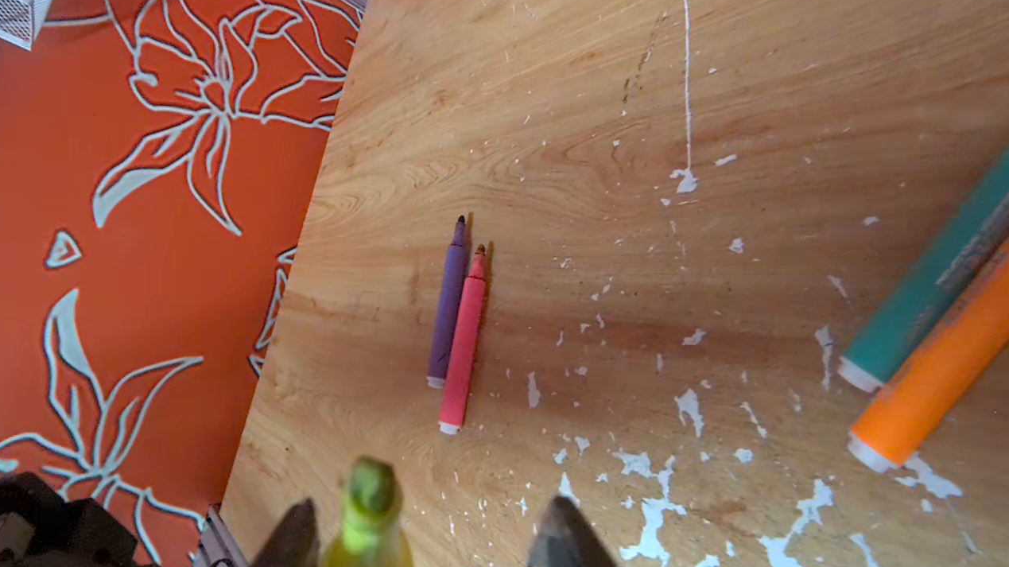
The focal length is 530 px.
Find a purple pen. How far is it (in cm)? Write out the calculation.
Position in the image: (452, 288)
Edge pixels: (435, 388), (464, 217)
Span in the image = sqrt((464 - 435)**2 + (388 - 217)**2) = 173 px
Real span ~ 12.3 cm
Distance = focal length * real span / span in the image = 530 * 12.3 / 173 = 37.7 cm
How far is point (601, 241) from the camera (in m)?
0.312
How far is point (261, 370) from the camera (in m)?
0.696
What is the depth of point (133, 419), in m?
0.655
